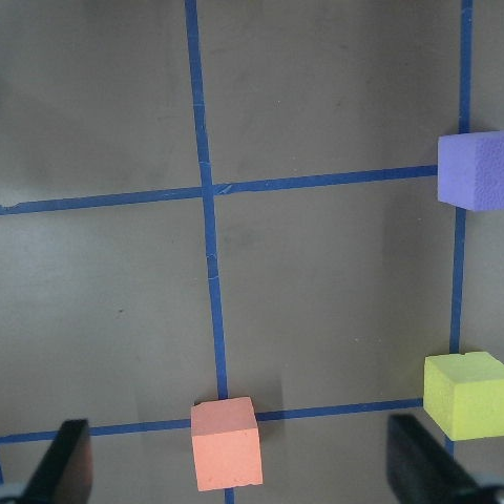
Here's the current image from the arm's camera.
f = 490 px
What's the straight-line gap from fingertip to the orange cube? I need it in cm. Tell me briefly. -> 30.5 cm from the fingertips.
